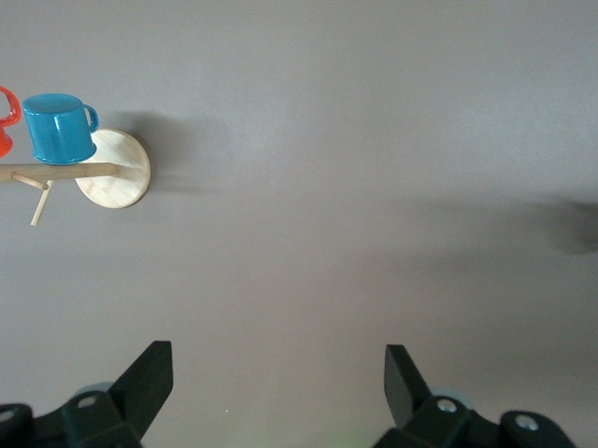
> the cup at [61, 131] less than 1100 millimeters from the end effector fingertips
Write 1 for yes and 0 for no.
1
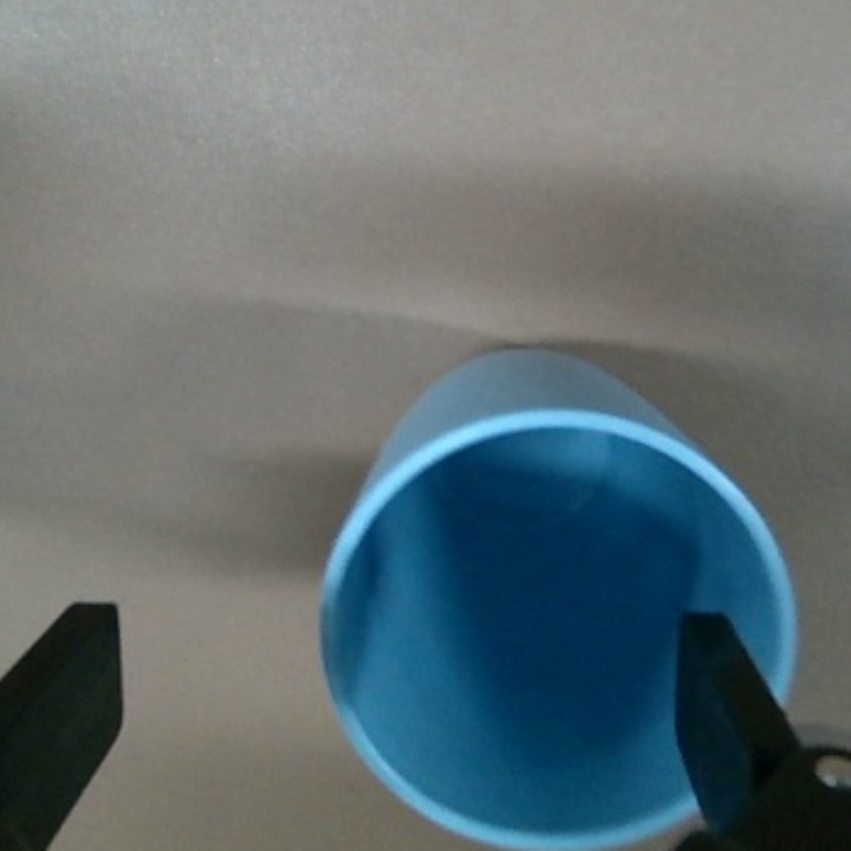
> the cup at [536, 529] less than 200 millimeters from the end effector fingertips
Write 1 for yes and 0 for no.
1
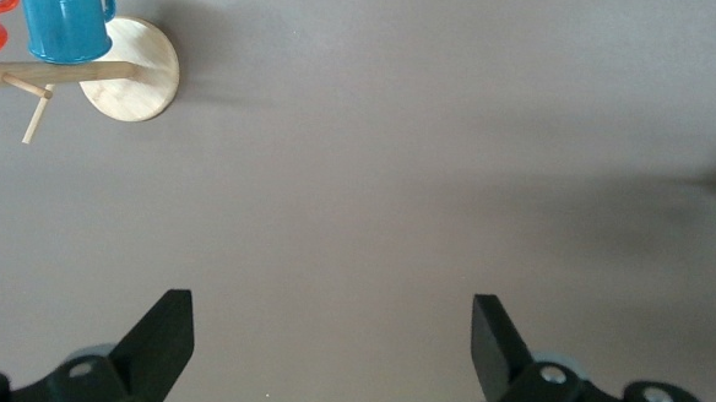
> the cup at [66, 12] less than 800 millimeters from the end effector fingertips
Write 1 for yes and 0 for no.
1
